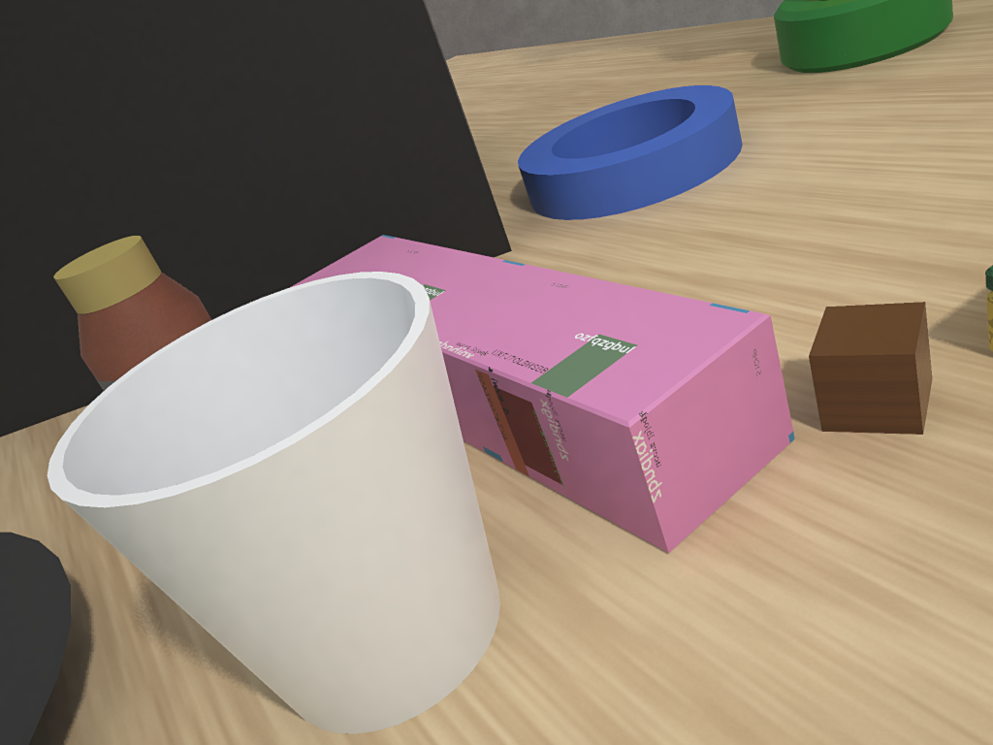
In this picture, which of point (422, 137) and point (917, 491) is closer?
point (917, 491)

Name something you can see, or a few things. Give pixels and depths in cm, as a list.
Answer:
- cup [312, 518]: 14.2 cm

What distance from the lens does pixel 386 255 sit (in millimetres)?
327

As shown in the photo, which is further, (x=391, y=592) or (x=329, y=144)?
(x=329, y=144)

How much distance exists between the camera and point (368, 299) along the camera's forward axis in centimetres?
19.3

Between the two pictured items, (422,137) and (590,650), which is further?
(422,137)

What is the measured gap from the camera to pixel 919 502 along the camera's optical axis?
183 millimetres

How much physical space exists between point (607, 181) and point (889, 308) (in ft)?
0.64

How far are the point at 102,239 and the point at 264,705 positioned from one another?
25.8cm

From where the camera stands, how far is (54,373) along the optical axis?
0.40 metres

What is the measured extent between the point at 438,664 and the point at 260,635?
0.04 m

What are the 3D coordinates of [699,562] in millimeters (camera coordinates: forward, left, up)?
(190, -47, -44)

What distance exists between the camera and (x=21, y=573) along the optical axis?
0.25 meters

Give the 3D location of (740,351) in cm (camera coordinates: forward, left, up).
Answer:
(19.2, -5.7, 0.5)

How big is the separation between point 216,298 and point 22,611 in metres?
0.19

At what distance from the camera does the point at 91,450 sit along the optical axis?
0.562 feet

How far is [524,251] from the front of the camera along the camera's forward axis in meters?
0.39

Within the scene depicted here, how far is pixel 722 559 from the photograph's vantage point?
0.19 metres
